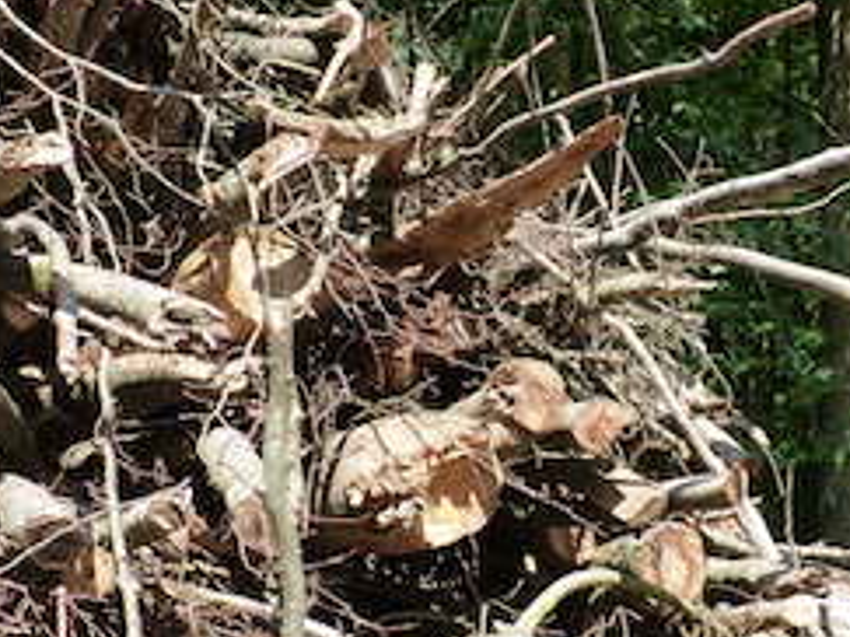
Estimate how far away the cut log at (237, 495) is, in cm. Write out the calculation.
Edges: (214, 427), (267, 554)
Actual size: about 29.1 cm
Apparent size = sqrt((267 - 214)^2 + (554 - 427)^2) = 138 px
Focal length: about 1610 px
Distance = focal length * actual size / apparent size = 1610 * 29.1 / 138 = 339.5 cm
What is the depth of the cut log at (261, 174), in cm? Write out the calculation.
Edges: (210, 211), (311, 136)
Actual size: about 29.6 cm
Apparent size = sqrt((311 - 210)^2 + (211 - 136)^2) = 126 px
Distance = focal length * actual size / apparent size = 1610 * 29.6 / 126 = 378.2 cm
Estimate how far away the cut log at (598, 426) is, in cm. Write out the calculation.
Edges: (560, 421), (638, 420)
Actual size: about 18.4 cm
Apparent size = sqrt((638 - 560)^2 + (421 - 420)^2) = 78 px
Distance = focal length * actual size / apparent size = 1610 * 18.4 / 78 = 379.8 cm
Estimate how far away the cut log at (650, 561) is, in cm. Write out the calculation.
Edges: (597, 548), (704, 597)
Actual size: about 29.3 cm
Apparent size = sqrt((704 - 597)^2 + (597 - 548)^2) = 118 px
Distance = focal length * actual size / apparent size = 1610 * 29.3 / 118 = 399.8 cm
